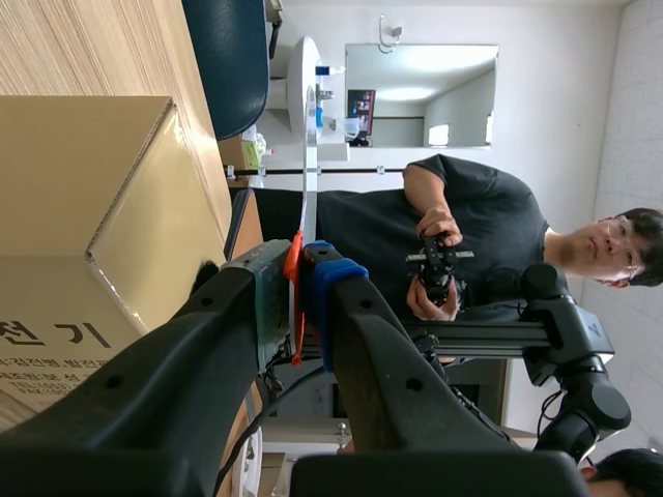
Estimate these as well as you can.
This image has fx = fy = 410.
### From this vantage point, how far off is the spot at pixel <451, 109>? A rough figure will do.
2.7m.

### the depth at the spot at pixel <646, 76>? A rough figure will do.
2.1m.

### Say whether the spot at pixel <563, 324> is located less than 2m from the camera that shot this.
Yes.

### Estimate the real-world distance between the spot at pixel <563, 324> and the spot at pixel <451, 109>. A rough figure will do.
2.1m.

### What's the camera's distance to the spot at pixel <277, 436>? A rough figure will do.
2.7m.

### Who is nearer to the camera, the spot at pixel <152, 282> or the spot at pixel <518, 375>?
The spot at pixel <152, 282>.

